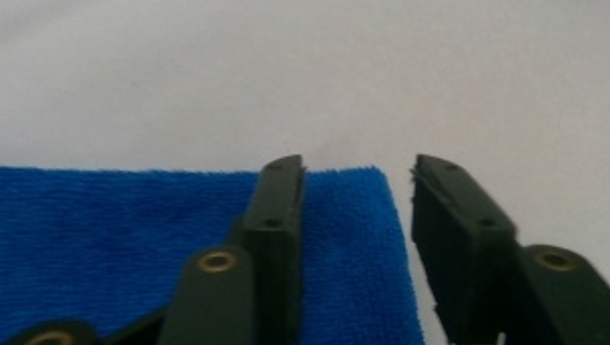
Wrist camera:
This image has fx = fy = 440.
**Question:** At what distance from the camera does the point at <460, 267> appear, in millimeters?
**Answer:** Approx. 75 millimeters

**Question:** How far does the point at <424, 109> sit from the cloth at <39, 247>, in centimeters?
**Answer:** Approx. 13.5 centimeters

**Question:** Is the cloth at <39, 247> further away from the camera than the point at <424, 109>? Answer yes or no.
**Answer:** No

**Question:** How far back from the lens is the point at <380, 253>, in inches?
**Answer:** Approx. 3.9 inches

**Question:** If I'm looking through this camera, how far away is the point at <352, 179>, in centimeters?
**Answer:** Approx. 11.4 centimeters

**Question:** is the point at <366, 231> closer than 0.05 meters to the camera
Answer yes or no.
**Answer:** No

